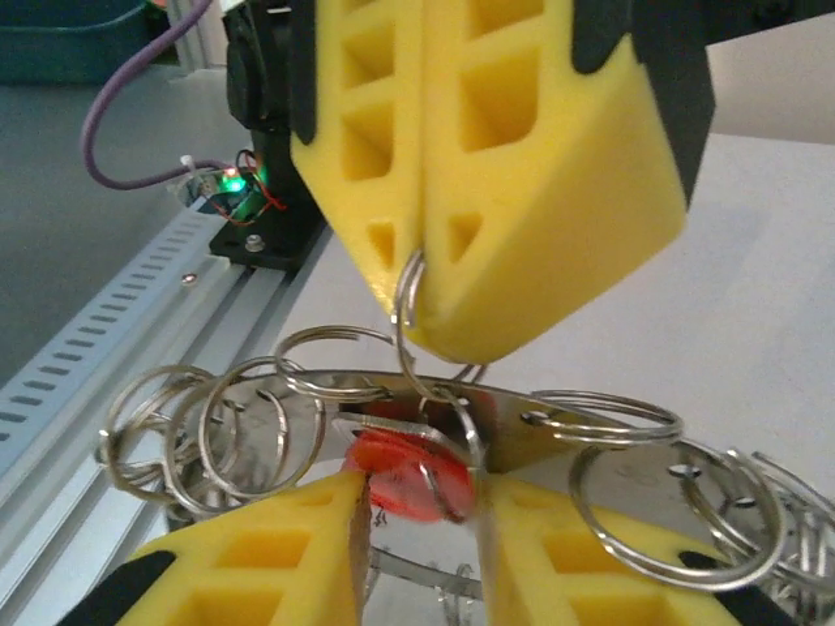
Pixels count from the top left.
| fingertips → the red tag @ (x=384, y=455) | 1.1 cm. |
